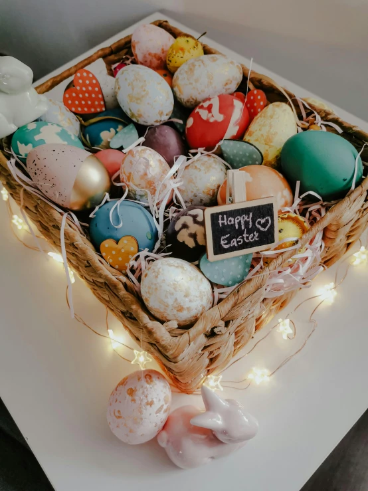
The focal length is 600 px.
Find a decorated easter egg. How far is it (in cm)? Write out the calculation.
Pixel: (68, 175)
Edge pixels: (28, 155), (104, 193)
Span in pixels = √((104 - 28)² + (193 - 155)²) = 85 px
Physical span ≈ 6.4 cm
Distance = focal length × physical span / span in pixels = 600 × 6.4 / 85 = 45.2 cm
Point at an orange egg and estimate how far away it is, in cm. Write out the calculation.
Pixel: (262, 186)
Edge pixels: (222, 183), (290, 188)
Span in pixels = √((290 - 222)² + (188 - 183)²) = 68 px
Physical span ≈ 5.1 cm
Distance = focal length × physical span / span in pixels = 600 × 5.1 / 68 = 45.0 cm
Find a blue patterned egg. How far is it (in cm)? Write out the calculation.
Pixel: (40, 137)
Edge pixels: (11, 141), (74, 135)
Span in pixels = √((74 - 11)² + (141 - 135)²) = 63 px
Physical span ≈ 5.0 cm
Distance = focal length × physical span / span in pixels = 600 × 5.0 / 63 = 47.6 cm
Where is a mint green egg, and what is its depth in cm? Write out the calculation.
Pixel: (321, 163)
Edge pixels: (282, 148), (361, 179)
Span in pixels = √((361 - 282)² + (179 - 148)²) = 85 px
Physical span ≈ 6.5 cm
Distance = focal length × physical span / span in pixels = 600 × 6.5 / 85 = 45.9 cm
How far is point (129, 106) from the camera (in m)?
0.506
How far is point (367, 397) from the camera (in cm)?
47.0
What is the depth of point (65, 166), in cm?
45.1
